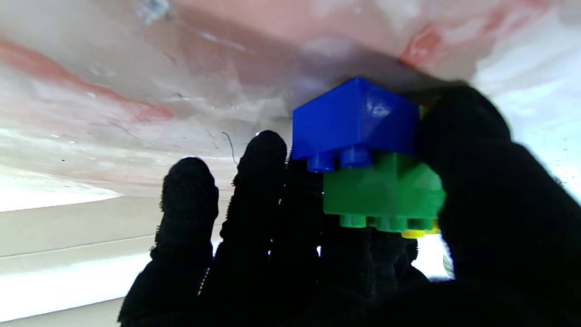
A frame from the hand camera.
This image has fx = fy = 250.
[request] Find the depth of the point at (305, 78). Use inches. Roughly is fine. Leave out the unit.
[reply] 3
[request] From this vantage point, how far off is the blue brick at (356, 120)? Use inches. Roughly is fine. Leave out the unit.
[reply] 3
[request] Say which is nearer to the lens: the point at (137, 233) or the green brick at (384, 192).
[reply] green brick at (384, 192)
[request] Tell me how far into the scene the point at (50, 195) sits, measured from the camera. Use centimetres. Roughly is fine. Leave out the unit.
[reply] 32
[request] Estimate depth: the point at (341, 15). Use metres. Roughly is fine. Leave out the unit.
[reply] 0.05
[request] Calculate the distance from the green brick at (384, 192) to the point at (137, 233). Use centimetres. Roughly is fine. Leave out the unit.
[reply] 41
